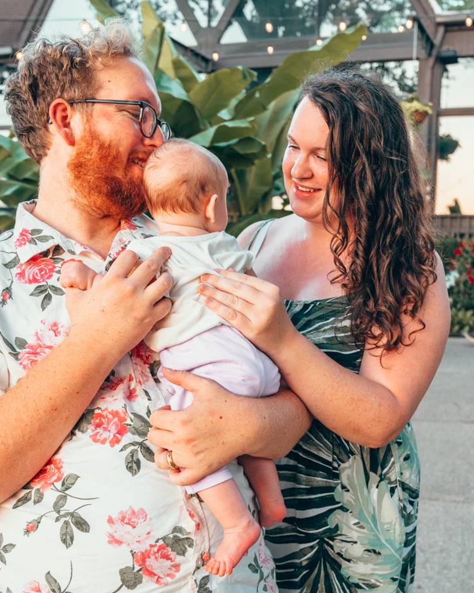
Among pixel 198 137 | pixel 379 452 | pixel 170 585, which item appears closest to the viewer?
pixel 170 585

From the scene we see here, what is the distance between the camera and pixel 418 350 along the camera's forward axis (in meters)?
1.77

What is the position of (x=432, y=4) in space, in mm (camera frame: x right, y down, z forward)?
(3577, -5347, 13061)

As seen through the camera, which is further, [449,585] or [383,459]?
[449,585]

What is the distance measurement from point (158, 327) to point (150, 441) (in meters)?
0.25

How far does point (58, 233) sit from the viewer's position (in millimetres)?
1696

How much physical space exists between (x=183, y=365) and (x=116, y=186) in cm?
47

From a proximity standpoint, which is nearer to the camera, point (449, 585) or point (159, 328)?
point (159, 328)

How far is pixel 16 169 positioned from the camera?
5.11m

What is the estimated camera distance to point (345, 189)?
6.14 feet

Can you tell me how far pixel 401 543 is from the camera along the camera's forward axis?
6.32ft

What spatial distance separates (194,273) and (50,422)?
0.43 metres

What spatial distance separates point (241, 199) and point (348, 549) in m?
3.78

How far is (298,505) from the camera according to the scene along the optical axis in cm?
192

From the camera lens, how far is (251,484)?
170cm

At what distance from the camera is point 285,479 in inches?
75.9

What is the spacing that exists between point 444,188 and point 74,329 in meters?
13.8

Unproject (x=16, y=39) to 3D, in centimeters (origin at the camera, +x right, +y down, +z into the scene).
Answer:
(-525, -610, 1747)

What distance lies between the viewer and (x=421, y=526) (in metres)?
4.72

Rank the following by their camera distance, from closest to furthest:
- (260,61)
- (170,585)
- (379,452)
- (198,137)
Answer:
(170,585)
(379,452)
(198,137)
(260,61)

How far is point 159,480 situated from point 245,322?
1.21ft

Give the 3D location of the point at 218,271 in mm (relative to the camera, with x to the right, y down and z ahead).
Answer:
(-41, -56, 1624)

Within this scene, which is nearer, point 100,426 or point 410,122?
point 100,426
